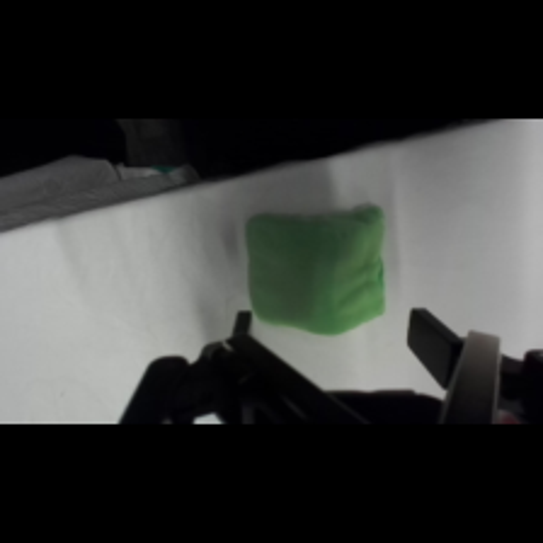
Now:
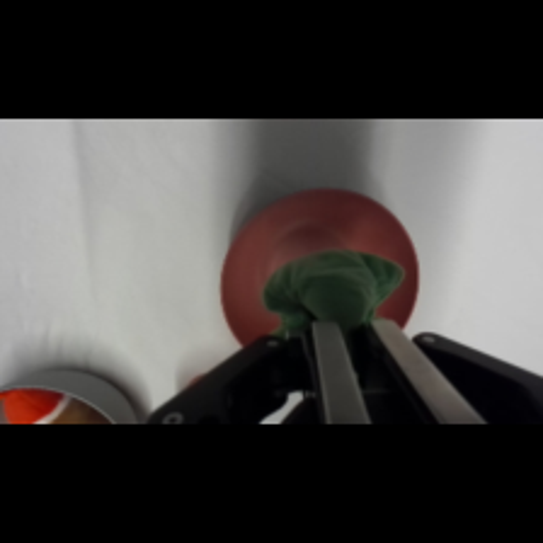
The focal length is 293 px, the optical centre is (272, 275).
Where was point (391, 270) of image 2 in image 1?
moved
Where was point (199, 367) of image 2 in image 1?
out of view
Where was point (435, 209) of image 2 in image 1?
out of view
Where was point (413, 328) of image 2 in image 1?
out of view
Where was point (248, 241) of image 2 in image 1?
out of view
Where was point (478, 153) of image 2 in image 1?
out of view
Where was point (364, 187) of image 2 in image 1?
out of view
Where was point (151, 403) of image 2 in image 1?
out of view
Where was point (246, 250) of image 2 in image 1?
out of view
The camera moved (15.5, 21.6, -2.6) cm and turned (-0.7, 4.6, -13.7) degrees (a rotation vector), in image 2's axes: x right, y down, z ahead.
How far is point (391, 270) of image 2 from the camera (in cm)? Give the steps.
In image 1: it moved, so can't triangulate
Depth by eye: about 15.1 cm
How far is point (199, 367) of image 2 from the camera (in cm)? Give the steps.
In image 1: out of view, so can't triangulate
Depth by eye: about 33.9 cm
